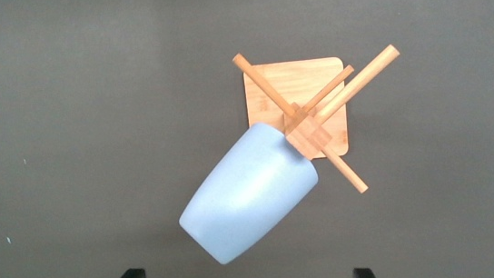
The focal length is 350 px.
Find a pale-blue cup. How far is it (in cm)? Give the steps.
Pixel: (261, 178)
Edge pixels: (217, 165), (276, 224)
Apparent span = √((276 - 217)² + (224 - 165)²) = 83 px
True span ≈ 6.8 cm
Depth = focal length × true span / apparent span = 350 × 6.8 / 83 = 28.7 cm
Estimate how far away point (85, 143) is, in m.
0.611
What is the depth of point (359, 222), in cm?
61.5
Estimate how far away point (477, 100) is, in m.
0.573
